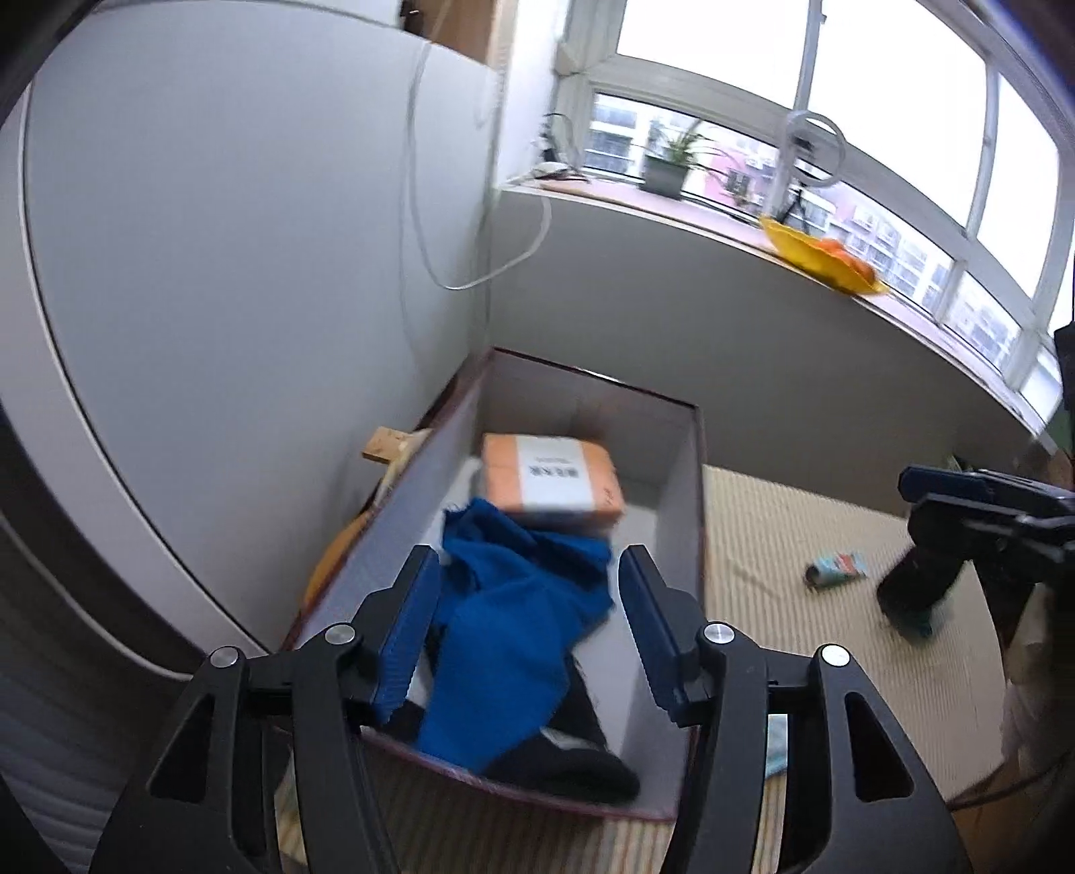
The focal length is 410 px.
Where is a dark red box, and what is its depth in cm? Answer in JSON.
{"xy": [698, 471], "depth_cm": 27.1}
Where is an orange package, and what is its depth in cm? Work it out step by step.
Pixel: (550, 481)
Opposite edges: (481, 474), (621, 491)
Apparent span = √((621 − 481)² + (491 − 474)²) = 141 px
Physical span ≈ 11.0 cm
Depth = focal length × physical span / apparent span = 410 × 11.0 / 141 = 32.0 cm
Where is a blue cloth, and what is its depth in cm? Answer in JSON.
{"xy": [510, 632], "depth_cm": 20.5}
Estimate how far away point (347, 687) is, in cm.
6.2
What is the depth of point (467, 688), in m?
0.183
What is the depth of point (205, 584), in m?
0.217
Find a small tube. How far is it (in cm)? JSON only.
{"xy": [836, 569], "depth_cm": 31.4}
